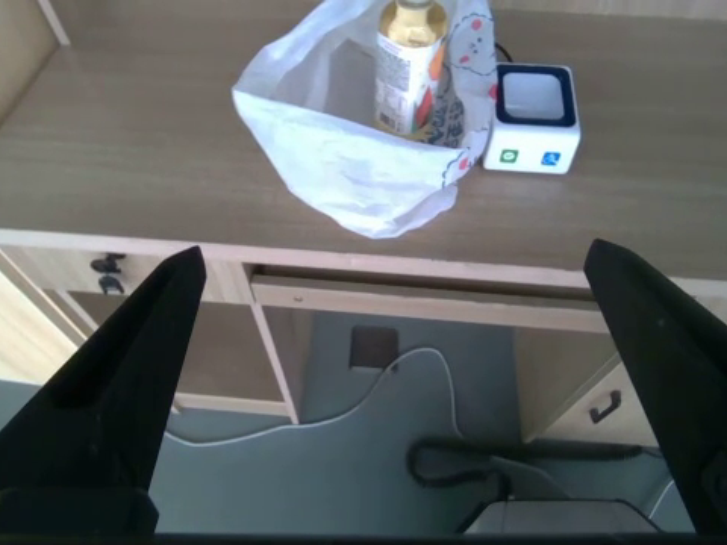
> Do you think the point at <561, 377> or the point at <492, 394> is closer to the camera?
Looks like the point at <561, 377>.
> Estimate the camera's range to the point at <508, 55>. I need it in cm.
About 70.1 cm from the camera.
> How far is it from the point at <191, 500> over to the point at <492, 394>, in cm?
About 69.9 cm, straight-line.
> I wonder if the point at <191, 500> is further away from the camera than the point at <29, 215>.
yes
